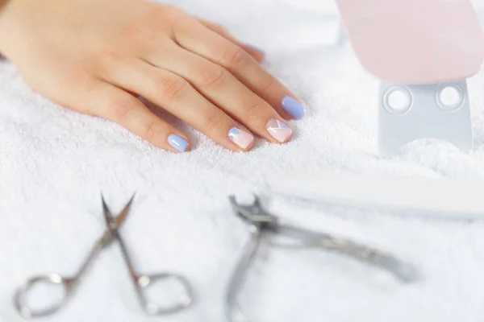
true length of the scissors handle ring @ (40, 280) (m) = 0.029
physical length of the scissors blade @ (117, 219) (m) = 0.031
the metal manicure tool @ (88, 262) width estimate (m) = 0.077
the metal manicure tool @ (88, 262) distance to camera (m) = 0.407
